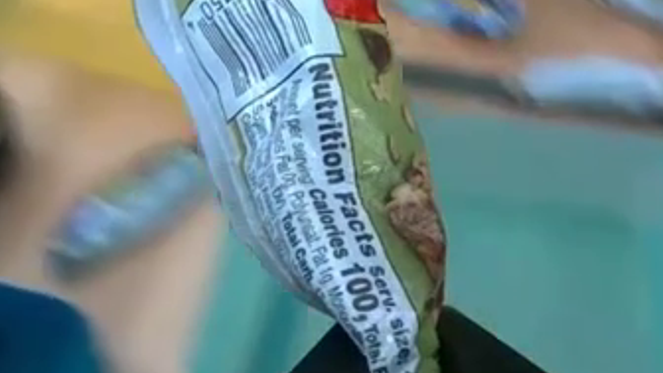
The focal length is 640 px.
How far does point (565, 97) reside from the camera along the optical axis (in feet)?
1.502

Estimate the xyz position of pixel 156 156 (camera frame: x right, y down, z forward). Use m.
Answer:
(-0.124, -0.020, 0.452)

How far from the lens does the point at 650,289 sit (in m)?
0.392

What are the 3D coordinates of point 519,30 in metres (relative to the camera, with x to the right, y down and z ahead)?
(0.148, -0.122, 0.515)

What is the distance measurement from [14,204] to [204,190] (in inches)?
5.19

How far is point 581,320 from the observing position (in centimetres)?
38.6

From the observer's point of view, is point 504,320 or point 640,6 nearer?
point 504,320

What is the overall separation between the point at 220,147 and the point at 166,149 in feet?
1.249

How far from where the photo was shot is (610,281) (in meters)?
0.398

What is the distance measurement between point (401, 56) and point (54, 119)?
267 mm

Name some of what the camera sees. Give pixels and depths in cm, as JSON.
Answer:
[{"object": "held granola bar", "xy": [298, 103], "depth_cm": 8.9}]

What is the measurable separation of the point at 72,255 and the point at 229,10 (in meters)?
0.336

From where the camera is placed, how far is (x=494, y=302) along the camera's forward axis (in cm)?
39.3

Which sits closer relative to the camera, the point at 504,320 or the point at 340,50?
the point at 340,50

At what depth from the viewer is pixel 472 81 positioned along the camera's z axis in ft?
1.597

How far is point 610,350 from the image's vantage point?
1.236 ft

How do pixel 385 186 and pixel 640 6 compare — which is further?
pixel 640 6

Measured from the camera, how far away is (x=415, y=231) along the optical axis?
3.42 inches
